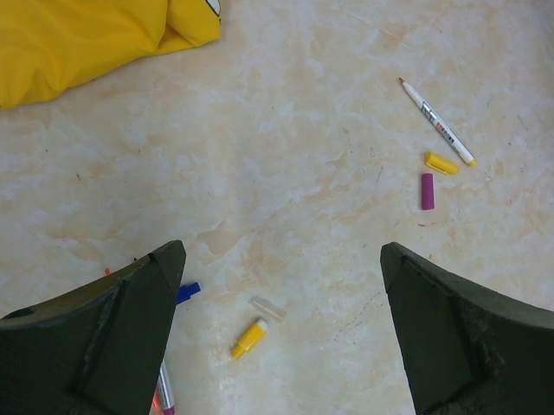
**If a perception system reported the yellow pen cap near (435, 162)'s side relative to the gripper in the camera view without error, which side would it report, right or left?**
right

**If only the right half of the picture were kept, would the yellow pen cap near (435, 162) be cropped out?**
no

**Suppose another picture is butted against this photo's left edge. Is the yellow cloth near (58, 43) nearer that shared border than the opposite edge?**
yes

